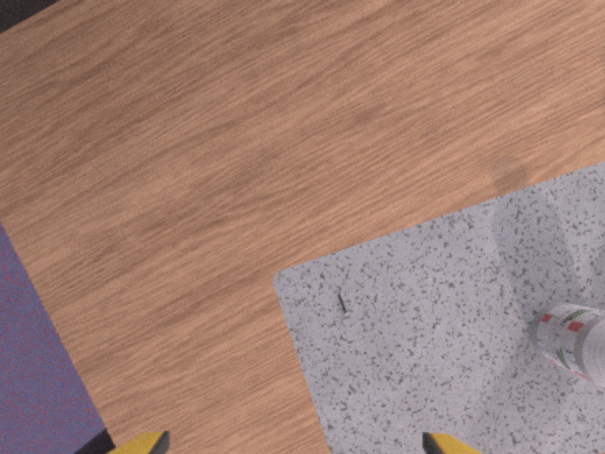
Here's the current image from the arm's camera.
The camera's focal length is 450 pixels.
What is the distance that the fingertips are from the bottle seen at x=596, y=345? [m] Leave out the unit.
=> 0.301
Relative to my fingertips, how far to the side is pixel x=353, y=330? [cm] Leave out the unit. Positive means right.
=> 5.7
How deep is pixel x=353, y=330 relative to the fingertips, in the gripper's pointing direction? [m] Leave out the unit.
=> 0.301
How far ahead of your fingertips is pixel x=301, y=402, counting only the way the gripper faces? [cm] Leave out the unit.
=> 30.3
